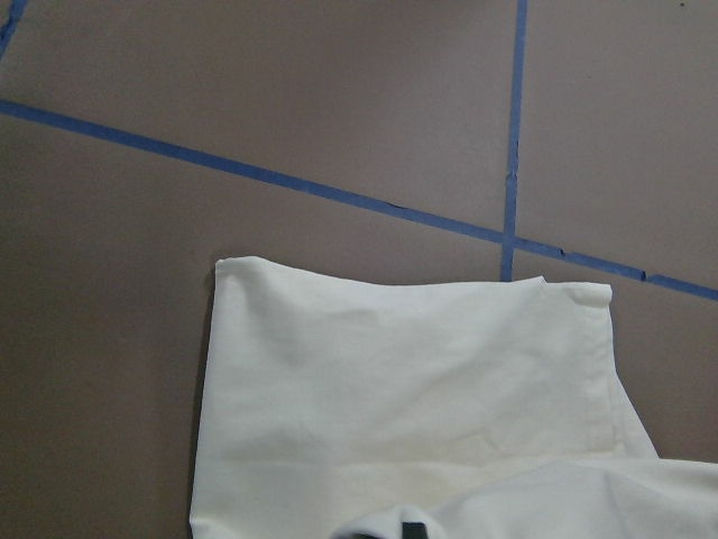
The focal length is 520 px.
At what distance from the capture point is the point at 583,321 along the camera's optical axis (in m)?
0.410

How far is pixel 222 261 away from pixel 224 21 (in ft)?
0.663

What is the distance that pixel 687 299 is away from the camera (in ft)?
1.462

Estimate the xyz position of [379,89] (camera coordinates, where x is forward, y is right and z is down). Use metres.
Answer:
(0.432, 0.017, -0.152)

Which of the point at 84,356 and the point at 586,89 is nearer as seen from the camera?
the point at 84,356

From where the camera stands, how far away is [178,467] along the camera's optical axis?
12.52 inches

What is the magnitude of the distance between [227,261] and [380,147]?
15.3cm

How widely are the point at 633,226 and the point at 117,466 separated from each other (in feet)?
1.434

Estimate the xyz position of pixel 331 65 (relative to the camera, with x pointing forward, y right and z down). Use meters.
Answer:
(0.428, -0.023, -0.169)

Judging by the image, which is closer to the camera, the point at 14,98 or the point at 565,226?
the point at 14,98

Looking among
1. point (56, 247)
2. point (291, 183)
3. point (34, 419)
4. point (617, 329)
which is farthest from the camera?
point (617, 329)

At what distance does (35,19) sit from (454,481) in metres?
0.446

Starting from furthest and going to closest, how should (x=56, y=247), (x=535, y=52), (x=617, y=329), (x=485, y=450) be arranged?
1. (x=535, y=52)
2. (x=617, y=329)
3. (x=485, y=450)
4. (x=56, y=247)

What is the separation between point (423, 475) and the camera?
1.146 ft

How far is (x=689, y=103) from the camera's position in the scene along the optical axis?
51.4 centimetres

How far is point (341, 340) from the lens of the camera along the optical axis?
0.361 metres

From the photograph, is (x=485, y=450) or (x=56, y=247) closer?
(x=56, y=247)

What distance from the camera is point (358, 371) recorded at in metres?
0.358

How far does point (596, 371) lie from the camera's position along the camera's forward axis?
40.2cm

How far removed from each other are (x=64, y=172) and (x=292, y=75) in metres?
0.183

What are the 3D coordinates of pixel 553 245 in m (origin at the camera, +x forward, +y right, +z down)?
(0.429, 0.159, -0.022)

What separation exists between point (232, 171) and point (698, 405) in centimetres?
40.8

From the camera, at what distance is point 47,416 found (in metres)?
0.310
